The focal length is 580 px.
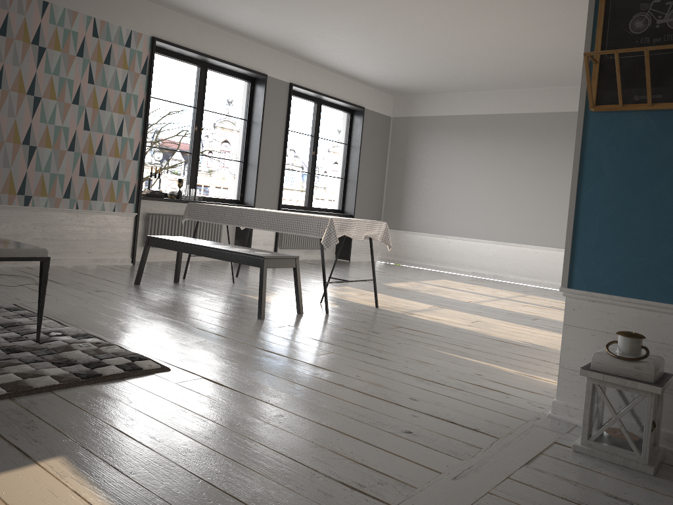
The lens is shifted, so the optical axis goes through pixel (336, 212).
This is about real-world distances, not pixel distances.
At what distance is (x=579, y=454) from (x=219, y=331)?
2.28 meters

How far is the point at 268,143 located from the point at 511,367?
17.9ft

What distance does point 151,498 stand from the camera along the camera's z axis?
1.62 metres

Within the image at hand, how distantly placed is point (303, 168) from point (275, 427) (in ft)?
173

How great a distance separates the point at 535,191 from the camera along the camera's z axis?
8.84 metres

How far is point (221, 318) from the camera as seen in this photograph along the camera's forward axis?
415cm

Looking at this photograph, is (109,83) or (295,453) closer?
(295,453)

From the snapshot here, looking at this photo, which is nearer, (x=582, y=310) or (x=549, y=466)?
(x=549, y=466)

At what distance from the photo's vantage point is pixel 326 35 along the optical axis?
285 inches

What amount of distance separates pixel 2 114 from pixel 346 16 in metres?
3.63

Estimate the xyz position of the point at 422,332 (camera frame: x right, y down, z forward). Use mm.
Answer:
(648, 896, 4358)

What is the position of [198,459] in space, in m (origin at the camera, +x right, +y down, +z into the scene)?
(-0.45, 0.80, 1.89)

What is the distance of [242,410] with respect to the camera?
7.78 feet

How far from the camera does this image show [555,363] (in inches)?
147

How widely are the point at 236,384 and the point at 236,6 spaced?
493 centimetres

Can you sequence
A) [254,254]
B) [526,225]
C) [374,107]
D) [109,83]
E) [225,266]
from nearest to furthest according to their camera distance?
1. [254,254]
2. [109,83]
3. [225,266]
4. [526,225]
5. [374,107]

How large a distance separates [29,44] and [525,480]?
574cm

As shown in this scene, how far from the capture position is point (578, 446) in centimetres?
226

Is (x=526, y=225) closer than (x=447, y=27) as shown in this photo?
No

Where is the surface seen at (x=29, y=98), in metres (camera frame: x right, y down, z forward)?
(-3.00, -1.12, 5.68)

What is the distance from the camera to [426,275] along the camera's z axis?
870cm

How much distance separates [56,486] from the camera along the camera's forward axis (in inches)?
64.5

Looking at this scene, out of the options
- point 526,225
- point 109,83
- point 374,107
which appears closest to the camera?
point 109,83
